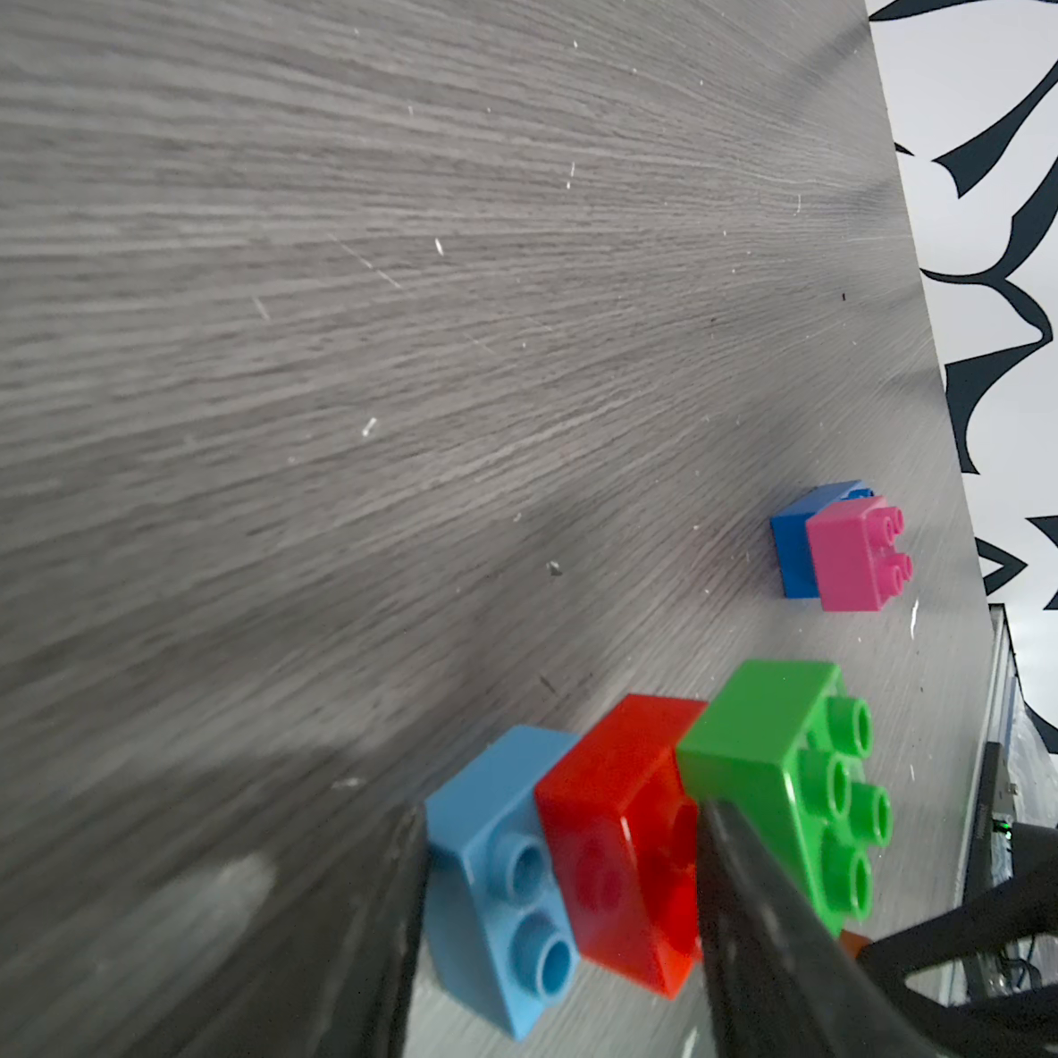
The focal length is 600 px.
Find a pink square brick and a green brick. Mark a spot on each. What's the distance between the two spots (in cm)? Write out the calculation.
Pink square brick: pixel (863, 572), depth ≈ 20.5 cm
Green brick: pixel (774, 751), depth ≈ 8.6 cm
Difference across the image ≈ 7.6 cm
Depth difference = 20.5 - 8.6 = 11.9 cm
Straight-line distance = sqrt(difference across the image^2 + depth difference^2) = sqrt(7.6^2 + 11.9^2) = 14.1 cm
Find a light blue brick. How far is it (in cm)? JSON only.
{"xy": [499, 936], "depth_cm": 8.2}
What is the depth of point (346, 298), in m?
0.105
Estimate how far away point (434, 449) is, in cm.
11.5
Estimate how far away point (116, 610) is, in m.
0.076
